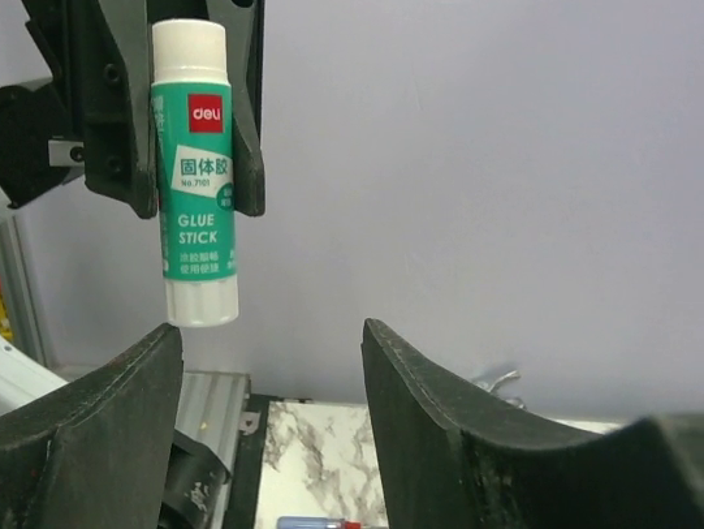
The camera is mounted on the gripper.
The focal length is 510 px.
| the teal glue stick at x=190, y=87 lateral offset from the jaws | left by 17 mm |
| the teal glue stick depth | 117 mm |
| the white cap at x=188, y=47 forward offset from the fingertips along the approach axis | 32 mm |
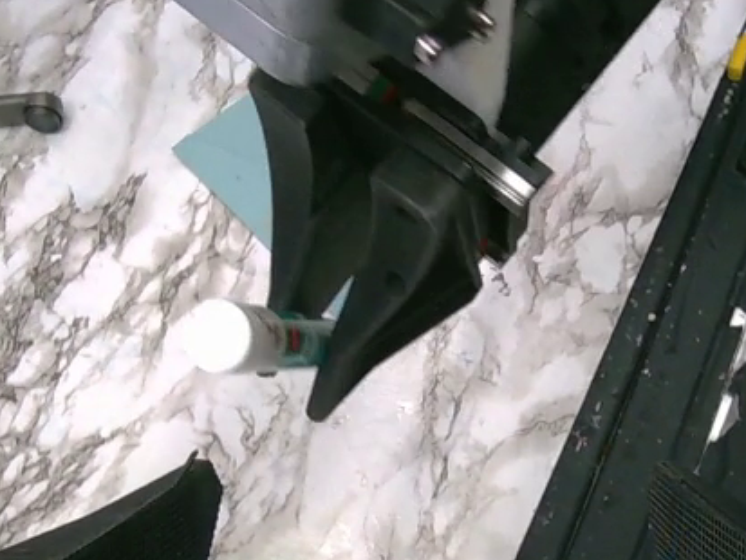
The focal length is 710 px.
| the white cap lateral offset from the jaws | left by 58 mm |
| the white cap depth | 186 mm |
